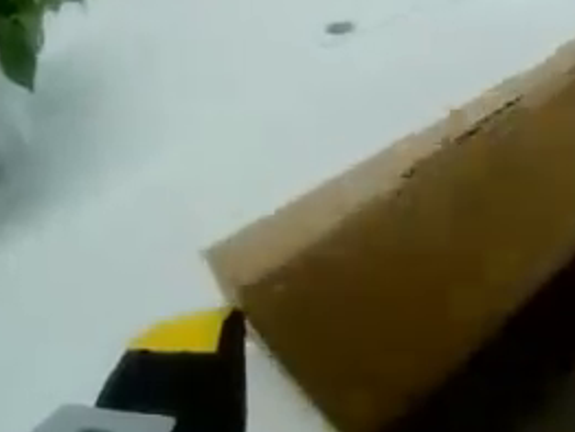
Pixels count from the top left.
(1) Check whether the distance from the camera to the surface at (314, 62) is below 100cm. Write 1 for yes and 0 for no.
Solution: 1
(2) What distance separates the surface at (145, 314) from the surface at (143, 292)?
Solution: Approximately 2.0cm.
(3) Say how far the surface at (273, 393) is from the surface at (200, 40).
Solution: Approximately 49.7cm.
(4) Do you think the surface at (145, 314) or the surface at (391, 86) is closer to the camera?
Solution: The surface at (145, 314).
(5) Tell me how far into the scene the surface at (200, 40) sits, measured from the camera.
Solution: Approximately 61.1cm.
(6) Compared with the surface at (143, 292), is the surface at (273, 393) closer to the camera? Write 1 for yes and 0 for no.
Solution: 1
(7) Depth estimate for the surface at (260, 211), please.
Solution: Approximately 37.1cm.
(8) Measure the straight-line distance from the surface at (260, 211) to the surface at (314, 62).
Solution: Approximately 23.1cm.
